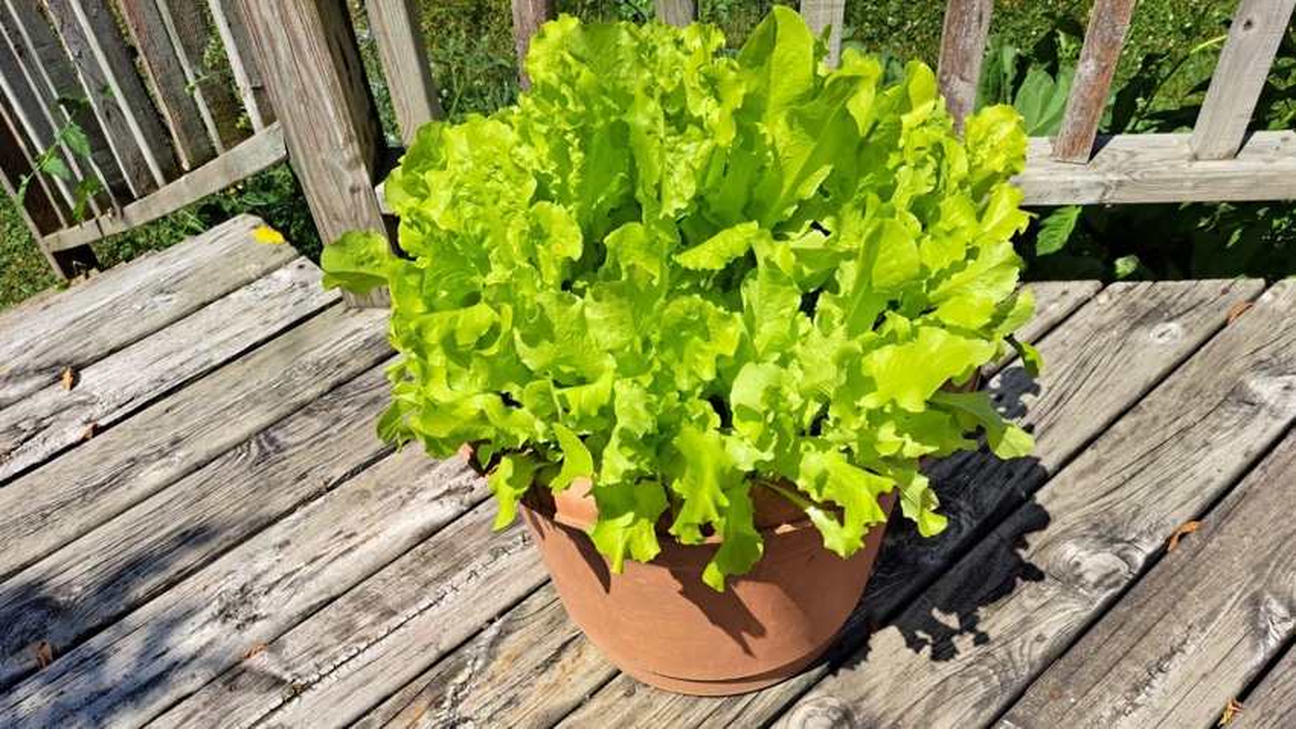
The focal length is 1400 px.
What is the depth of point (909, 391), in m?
1.028
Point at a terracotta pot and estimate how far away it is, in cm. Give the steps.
Location: (699, 615)
Opposite edges: (555, 581), (851, 609)
Span in the image = √((851 - 555)² + (609 - 581)²) = 297 px
Actual span ≈ 27.0 cm
Distance from the camera = focal length · actual span / span in the image = 1400 · 27.0 / 297 = 127.3 cm
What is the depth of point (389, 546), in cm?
154.2
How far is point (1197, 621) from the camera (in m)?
1.401
